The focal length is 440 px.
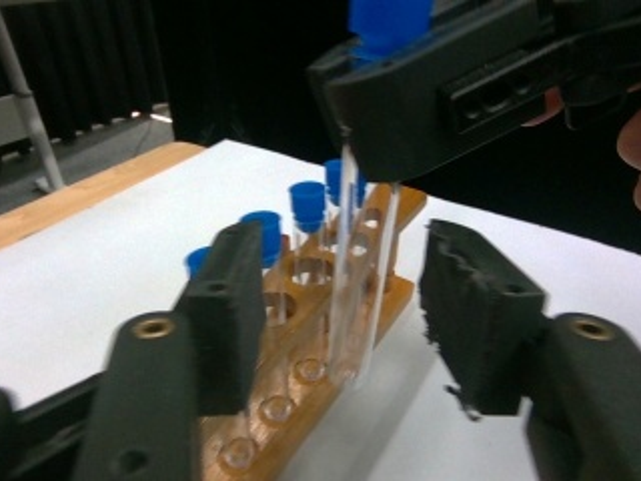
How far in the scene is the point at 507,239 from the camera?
0.386 metres

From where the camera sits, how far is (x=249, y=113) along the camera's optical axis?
1357 mm

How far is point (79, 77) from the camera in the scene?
198.7 cm

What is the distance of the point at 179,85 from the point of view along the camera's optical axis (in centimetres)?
137.1

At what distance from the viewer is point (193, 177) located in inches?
18.63

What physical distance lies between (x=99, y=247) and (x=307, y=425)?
0.247m

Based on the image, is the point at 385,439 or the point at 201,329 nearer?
the point at 201,329

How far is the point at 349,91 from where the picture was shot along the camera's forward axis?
81 millimetres

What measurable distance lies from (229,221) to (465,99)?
0.338 meters

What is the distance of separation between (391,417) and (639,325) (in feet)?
0.642

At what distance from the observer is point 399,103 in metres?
0.081

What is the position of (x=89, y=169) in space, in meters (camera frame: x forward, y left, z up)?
(1.814, 0.991, 0.305)

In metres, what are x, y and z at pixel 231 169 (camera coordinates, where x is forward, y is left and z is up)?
(0.490, 0.101, 0.081)

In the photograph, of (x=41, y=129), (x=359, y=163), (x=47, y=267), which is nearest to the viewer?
(x=359, y=163)

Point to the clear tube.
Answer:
[355,291]

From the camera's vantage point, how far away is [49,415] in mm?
60

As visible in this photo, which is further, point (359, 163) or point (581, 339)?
point (359, 163)

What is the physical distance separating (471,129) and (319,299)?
0.119 meters
